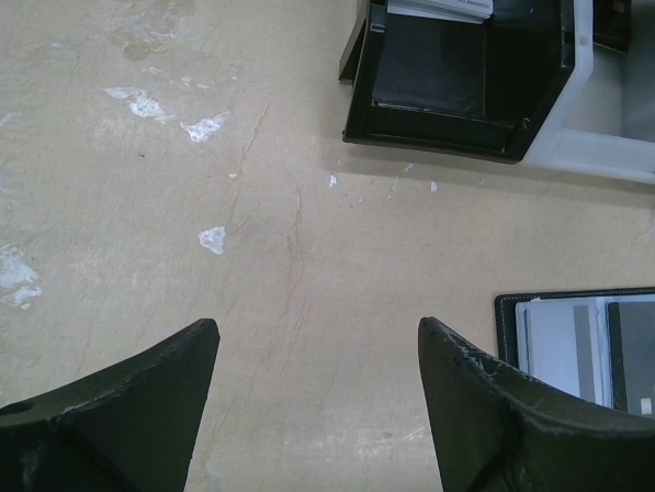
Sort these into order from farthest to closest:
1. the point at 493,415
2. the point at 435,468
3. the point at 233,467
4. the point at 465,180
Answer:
the point at 465,180 > the point at 435,468 > the point at 233,467 > the point at 493,415

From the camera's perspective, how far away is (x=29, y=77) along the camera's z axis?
0.837 ft

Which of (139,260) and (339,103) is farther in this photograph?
(339,103)

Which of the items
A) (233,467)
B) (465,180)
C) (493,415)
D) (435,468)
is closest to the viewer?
(493,415)

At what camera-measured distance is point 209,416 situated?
252mm

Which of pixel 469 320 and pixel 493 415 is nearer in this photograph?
pixel 493 415

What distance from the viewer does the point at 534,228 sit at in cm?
30.6

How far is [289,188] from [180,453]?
0.619ft

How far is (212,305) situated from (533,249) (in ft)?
0.742

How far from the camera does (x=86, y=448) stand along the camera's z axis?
2.77 inches

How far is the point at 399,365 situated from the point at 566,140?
18.0 centimetres

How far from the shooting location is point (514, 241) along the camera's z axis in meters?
0.302

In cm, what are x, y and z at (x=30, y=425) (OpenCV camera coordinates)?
(-4.3, 2.6, 6.2)

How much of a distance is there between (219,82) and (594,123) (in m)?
0.279

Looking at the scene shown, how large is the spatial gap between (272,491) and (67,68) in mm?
282

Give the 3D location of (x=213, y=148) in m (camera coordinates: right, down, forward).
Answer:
(-0.071, -0.061, 0.270)

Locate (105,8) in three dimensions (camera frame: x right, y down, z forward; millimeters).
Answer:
(-136, -146, 268)

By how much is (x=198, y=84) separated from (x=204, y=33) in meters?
0.034

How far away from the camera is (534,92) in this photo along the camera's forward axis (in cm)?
25.4

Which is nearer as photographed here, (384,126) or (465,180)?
(384,126)

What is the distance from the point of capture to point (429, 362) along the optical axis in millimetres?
128

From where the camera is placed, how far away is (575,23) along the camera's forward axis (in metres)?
0.238

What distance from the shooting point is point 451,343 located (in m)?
0.112
